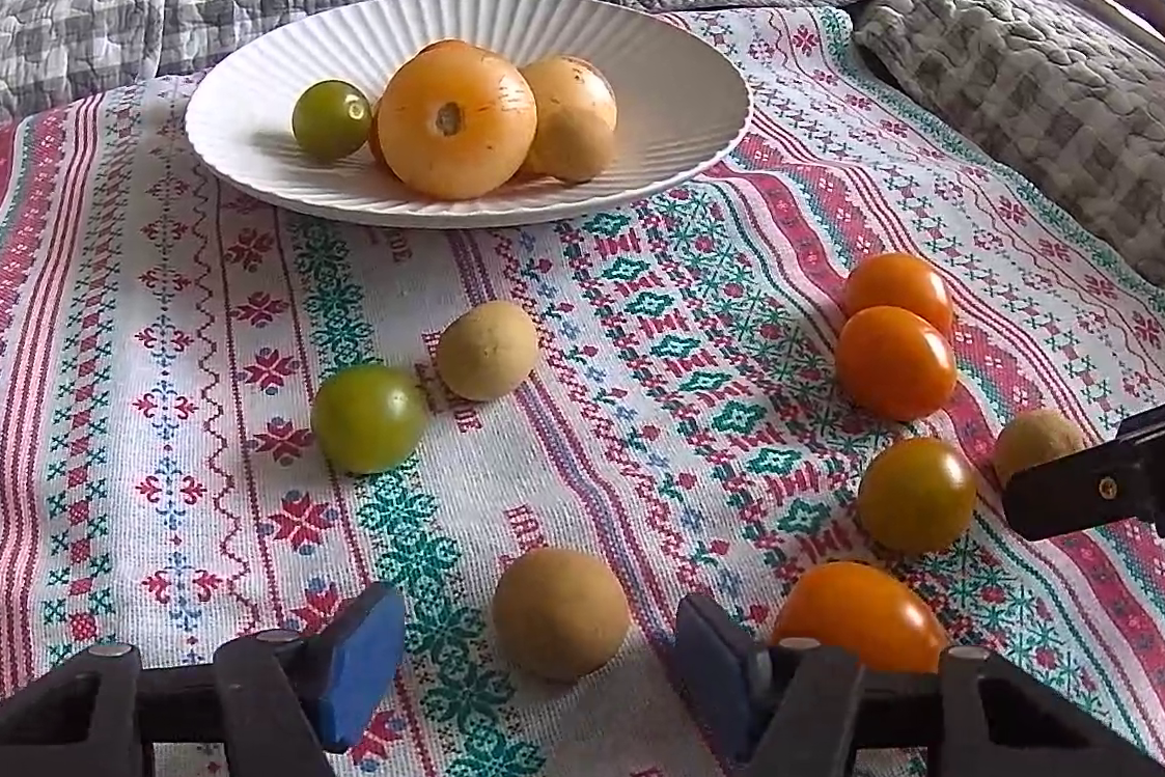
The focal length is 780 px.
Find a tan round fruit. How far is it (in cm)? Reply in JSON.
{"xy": [559, 612], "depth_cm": 14.4}
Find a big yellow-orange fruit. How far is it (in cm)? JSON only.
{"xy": [456, 118], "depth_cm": 22.1}
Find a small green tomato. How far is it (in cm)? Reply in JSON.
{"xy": [330, 118], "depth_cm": 24.6}
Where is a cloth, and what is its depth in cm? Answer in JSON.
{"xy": [43, 442], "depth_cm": 18.2}
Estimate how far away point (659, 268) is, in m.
0.249
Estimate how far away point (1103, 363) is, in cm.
22.6
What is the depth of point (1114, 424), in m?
0.211
